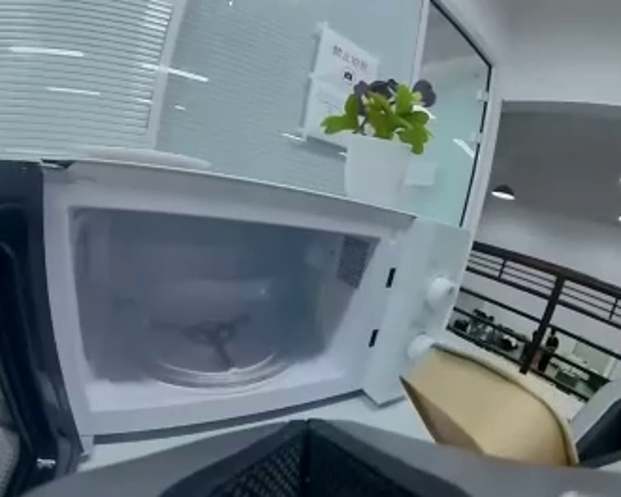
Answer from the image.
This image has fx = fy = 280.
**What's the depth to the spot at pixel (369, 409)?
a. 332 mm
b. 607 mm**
a

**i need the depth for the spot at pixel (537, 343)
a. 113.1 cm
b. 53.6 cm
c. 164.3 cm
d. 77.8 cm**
c

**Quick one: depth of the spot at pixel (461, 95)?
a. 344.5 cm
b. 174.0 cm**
b

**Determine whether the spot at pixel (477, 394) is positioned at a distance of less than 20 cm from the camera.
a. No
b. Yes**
b

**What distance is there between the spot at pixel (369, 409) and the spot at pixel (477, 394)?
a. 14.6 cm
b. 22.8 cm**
b

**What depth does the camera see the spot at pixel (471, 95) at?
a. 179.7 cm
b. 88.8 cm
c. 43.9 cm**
a

